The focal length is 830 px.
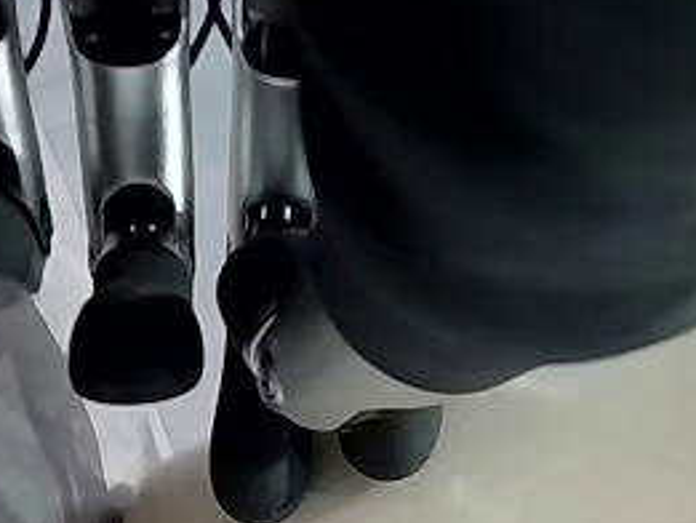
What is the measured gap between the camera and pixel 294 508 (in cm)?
14.6

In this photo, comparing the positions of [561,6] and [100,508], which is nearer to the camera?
[561,6]

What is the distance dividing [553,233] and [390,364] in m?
0.031

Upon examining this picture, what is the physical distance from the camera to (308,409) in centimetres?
11.8

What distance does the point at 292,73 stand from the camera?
13.2 cm

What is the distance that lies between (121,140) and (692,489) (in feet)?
0.381

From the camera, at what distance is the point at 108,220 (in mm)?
146

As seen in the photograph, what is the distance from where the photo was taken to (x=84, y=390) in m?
0.134

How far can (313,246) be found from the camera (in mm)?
90

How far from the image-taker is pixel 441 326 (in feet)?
0.273

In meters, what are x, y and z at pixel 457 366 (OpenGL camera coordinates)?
(0.012, -0.011, -0.091)

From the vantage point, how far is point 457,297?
78mm

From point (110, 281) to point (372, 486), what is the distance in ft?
0.210

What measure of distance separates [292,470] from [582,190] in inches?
3.58

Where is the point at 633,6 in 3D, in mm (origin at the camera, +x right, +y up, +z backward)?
(16, 14, -55)

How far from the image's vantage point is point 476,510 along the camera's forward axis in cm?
15.5

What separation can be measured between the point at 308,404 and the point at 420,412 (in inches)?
1.00

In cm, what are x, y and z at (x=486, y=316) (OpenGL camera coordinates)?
(1.3, -0.5, -7.9)

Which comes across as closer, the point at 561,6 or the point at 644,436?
the point at 561,6

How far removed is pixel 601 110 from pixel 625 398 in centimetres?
11.4
